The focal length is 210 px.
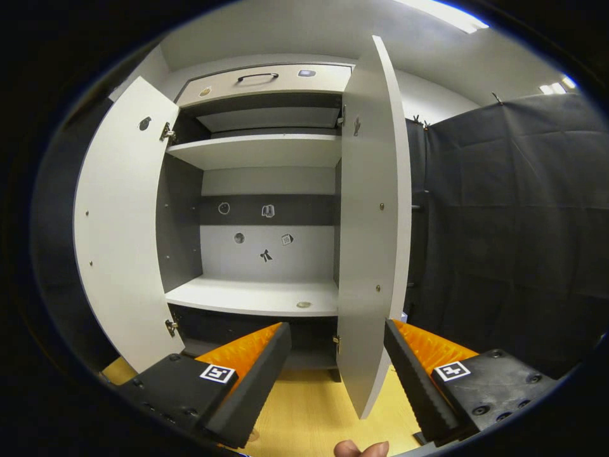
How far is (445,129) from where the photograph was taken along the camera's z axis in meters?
0.949

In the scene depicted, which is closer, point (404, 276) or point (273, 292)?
point (404, 276)

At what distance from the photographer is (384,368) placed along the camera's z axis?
6.89 inches

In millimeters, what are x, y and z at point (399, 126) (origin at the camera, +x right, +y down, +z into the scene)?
(89, -115, 161)

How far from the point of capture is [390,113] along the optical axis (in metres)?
0.166

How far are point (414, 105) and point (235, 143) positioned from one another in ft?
5.196

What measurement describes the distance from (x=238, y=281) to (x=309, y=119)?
0.676m

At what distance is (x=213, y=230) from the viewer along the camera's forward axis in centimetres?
72.6

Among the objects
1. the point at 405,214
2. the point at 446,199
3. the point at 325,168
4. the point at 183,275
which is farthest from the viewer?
the point at 446,199

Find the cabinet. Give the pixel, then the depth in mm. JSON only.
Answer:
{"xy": [262, 190], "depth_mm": 725}

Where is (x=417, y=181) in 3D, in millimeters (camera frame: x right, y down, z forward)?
(682, -335, 1088)

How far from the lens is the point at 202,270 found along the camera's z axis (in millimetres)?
721

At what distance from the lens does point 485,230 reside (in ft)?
2.270

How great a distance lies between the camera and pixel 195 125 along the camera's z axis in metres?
0.545

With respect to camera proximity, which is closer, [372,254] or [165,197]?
[372,254]

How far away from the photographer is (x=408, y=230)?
165mm

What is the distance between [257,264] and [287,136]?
1.676 feet

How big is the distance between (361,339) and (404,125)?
320mm
